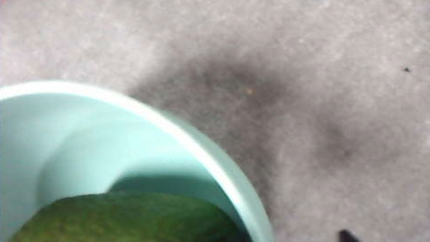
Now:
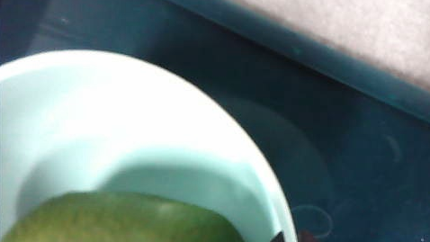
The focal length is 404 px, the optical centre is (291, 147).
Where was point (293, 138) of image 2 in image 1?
out of view
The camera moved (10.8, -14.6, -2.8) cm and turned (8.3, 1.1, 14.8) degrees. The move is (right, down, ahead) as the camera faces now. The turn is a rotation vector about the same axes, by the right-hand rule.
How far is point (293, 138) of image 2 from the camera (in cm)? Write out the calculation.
Match in image 1: out of view, so can't triangulate
Depth ~ 15.5 cm
